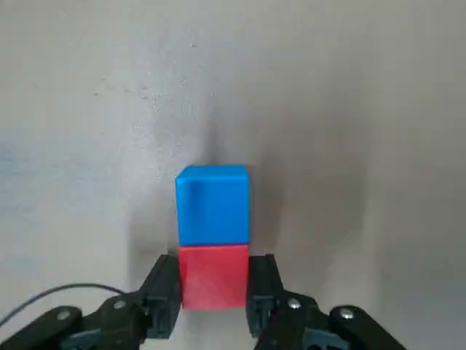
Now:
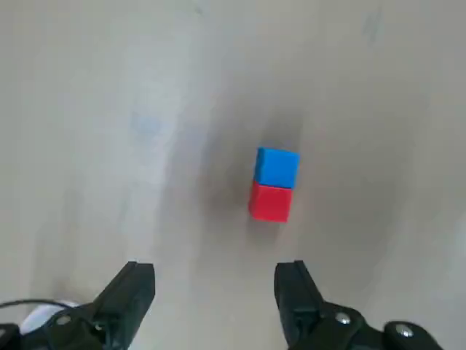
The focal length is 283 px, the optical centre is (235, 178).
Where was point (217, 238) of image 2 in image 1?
hidden
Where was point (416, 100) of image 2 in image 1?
out of view
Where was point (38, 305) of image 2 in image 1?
out of view
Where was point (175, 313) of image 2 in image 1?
out of view
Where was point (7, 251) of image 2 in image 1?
out of view
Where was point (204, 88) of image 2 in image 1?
[77, 81]
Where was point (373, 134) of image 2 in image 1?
[403, 100]
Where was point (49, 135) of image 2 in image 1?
out of view
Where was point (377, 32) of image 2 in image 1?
out of view
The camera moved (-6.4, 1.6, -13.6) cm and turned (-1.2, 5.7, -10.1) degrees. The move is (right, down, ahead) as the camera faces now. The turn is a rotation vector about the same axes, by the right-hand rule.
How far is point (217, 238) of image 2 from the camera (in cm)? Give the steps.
Match in image 1: hidden, so can't triangulate
Depth by eye ≈ 31.4 cm
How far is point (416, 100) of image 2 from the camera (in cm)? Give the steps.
Match in image 1: out of view, so can't triangulate
Depth by eye ≈ 31.5 cm
